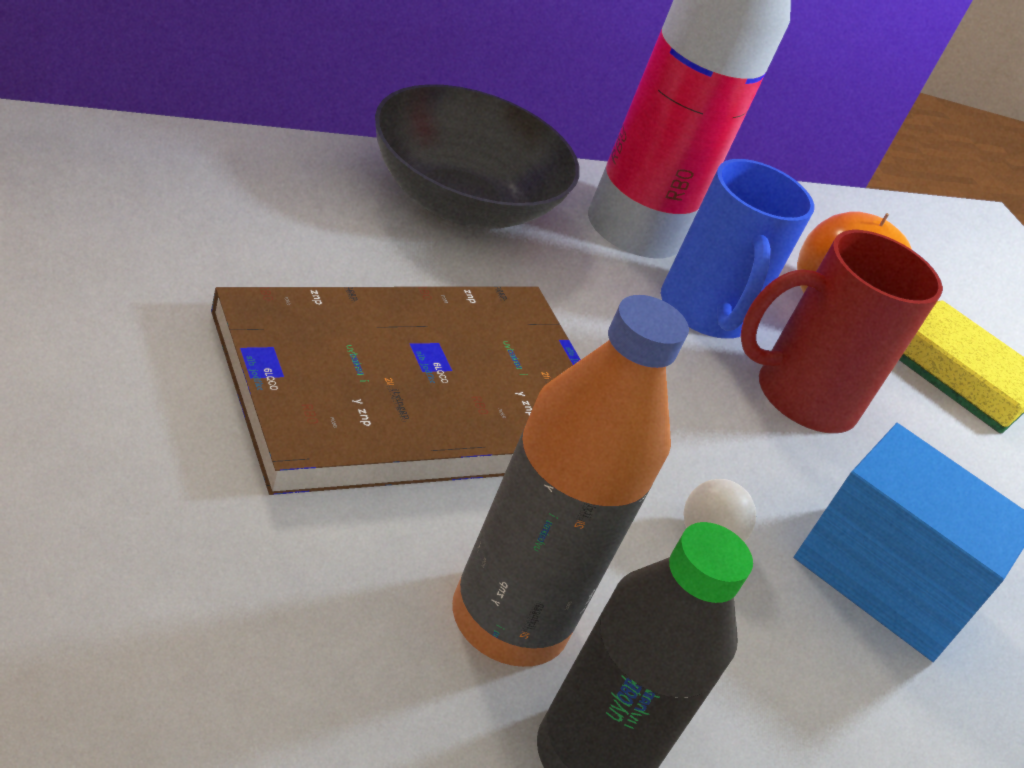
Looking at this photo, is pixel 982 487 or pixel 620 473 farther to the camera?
pixel 982 487

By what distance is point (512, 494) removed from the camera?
55.4 centimetres

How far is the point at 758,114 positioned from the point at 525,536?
81.0cm

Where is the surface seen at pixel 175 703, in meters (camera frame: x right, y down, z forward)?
(-0.143, 0.136, 0.535)

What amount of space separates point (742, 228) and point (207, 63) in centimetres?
49.2

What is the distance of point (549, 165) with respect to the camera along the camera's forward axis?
0.911 metres

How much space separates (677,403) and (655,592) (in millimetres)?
309

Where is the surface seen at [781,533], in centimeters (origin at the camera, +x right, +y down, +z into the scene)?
(15.7, 8.7, 73.3)

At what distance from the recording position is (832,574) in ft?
2.321

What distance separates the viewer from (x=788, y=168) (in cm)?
131.3

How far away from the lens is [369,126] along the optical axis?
44.48 inches

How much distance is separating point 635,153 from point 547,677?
1.342 ft

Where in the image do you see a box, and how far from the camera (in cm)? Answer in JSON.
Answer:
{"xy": [915, 541], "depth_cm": 66.7}

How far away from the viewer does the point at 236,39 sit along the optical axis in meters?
1.034

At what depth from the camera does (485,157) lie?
928 millimetres

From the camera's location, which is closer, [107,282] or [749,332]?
[107,282]

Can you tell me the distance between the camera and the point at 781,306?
36.18 inches

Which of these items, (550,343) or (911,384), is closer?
(550,343)

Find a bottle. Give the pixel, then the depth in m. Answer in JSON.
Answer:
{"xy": [650, 657], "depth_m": 0.497}
